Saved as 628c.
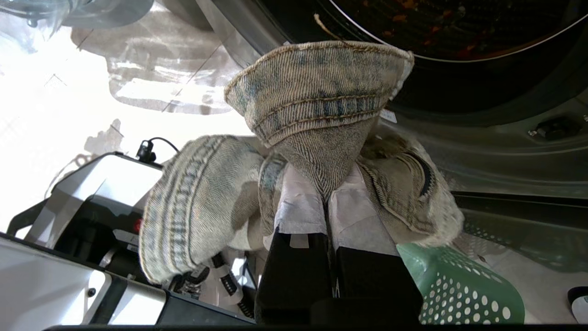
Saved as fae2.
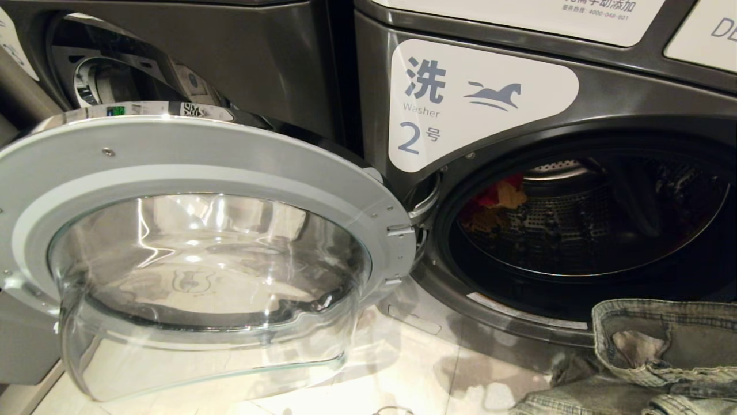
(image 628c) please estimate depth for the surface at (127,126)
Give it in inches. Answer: 34.0 in
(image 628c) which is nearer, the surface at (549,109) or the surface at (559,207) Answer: the surface at (549,109)
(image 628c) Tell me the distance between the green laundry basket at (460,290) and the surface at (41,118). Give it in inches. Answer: 48.3 in
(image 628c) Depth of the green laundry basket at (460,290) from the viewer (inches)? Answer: 26.1 in
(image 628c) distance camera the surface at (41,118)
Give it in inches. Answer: 34.7 in
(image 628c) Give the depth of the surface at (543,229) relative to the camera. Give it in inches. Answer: 15.2 in
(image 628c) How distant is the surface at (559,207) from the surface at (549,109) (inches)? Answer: 6.7 in
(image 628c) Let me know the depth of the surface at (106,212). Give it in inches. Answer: 23.7 in
